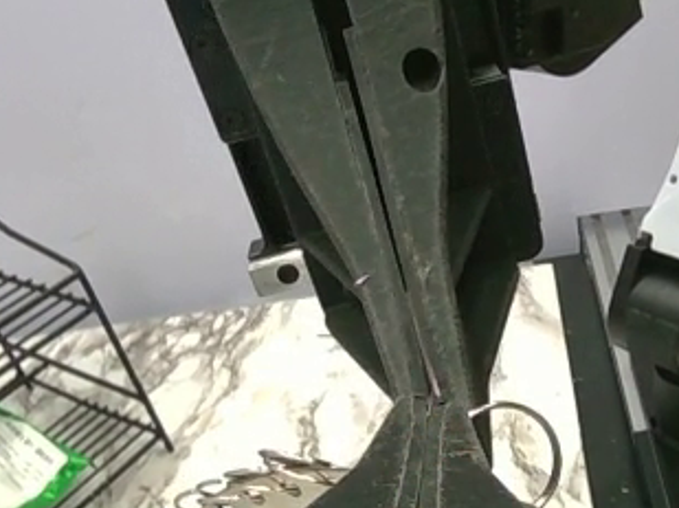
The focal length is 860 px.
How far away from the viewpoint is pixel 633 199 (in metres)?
0.804

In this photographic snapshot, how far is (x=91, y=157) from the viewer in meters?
0.838

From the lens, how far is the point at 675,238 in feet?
1.561

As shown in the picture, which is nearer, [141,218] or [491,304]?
[491,304]

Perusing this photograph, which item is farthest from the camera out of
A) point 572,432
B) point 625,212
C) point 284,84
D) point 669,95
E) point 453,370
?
point 625,212

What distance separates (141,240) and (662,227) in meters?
0.546

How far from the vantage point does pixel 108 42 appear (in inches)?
30.67

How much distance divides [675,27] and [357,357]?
2.044 feet

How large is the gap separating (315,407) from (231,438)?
0.068m

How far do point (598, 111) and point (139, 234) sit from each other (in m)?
0.453

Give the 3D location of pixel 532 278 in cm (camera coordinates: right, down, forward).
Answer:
(17.6, 2.2, 76.9)

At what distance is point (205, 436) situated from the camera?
0.691 m

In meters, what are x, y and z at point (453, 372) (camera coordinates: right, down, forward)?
(0.021, 0.022, 0.158)

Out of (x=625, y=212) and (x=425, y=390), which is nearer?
(x=425, y=390)

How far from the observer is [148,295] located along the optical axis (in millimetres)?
911

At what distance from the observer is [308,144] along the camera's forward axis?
0.181 meters

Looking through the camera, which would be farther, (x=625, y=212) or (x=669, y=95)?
(x=625, y=212)

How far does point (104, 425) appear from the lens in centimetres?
72.6

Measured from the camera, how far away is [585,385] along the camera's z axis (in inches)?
24.80

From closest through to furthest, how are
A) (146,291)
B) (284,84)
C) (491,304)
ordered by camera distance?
(284,84) < (491,304) < (146,291)

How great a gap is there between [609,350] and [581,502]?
0.161 m

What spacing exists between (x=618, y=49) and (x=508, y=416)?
13.39 inches

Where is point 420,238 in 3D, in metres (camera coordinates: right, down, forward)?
(0.016, -0.003, 0.168)
